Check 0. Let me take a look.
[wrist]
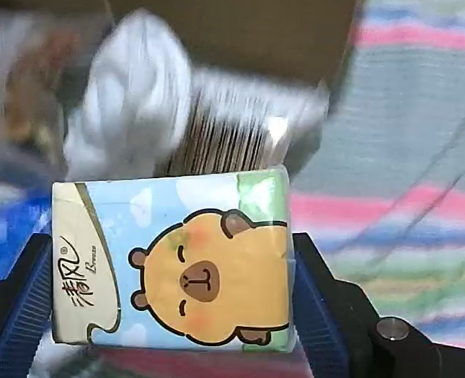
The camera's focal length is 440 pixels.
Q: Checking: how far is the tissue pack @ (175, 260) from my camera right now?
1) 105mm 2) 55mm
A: 1)
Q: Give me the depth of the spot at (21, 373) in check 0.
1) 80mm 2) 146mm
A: 1)
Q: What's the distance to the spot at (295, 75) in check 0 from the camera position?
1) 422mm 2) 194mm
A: 2)
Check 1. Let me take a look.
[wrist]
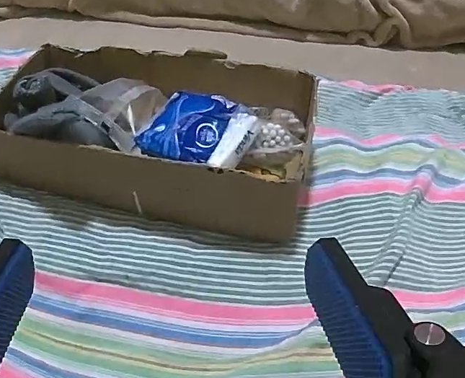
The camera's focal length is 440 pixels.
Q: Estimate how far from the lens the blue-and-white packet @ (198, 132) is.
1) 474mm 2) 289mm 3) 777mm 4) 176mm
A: 2)
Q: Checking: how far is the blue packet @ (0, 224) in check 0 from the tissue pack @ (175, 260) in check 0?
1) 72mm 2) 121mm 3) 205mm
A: 2)
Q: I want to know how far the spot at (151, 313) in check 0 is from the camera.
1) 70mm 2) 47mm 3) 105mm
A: 3)
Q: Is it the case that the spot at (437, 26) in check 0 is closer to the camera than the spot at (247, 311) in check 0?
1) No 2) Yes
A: 1)
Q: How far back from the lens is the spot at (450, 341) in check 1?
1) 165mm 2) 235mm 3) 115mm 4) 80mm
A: 4)
